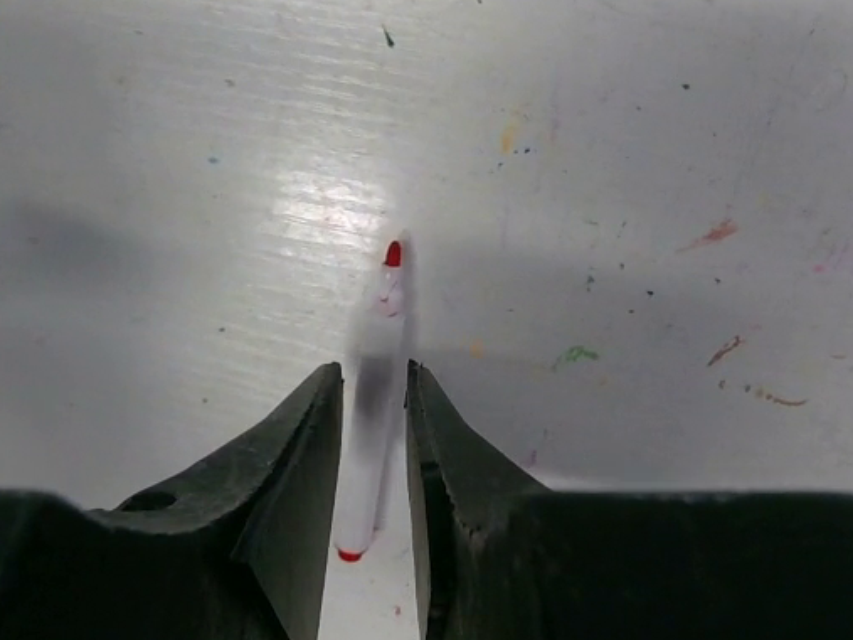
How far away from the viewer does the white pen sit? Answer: The camera is 16.6 centimeters from the white pen.
